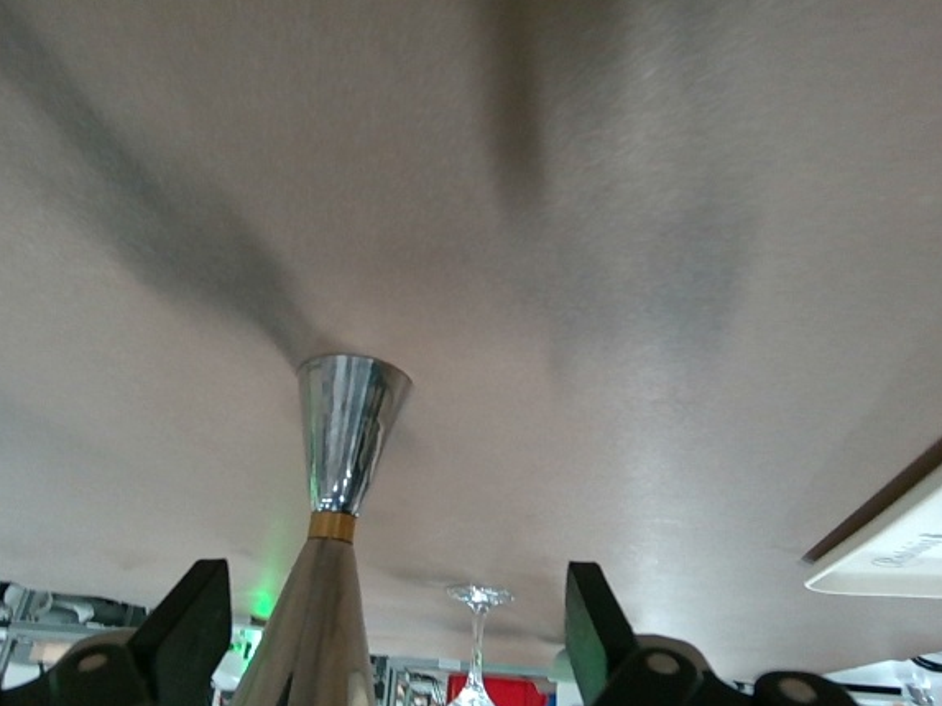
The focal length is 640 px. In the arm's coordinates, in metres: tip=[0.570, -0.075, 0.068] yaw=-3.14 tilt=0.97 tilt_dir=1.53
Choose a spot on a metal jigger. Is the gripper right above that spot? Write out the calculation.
Metal jigger: at (303, 698)
Where the gripper would land: (419, 350)
Offset right in the image ~ -0.023 m
Offset up in the image ~ -0.007 m
Image right, in the arm's axes = (cos(yaw), sin(yaw)) = (cos(-3.14), sin(-3.14)) = (-1.000, -0.002)
Image up, in the arm's axes = (-sin(yaw), cos(yaw)) = (0.002, -1.000)
Move = offset right * image right + offset up * image up = -0.023 * (-1.000, -0.002) + (-0.007) * (0.002, -1.000) = (0.023, 0.007) m
Goal = tip + move = (0.570, -0.075) + (0.023, 0.007) = (0.593, -0.068) m
Distance to move = sqrt(0.023**2 + 0.007**2) = 0.024 m
Lined up (within 0.02 m)? 0.024 >= 0.02, so no
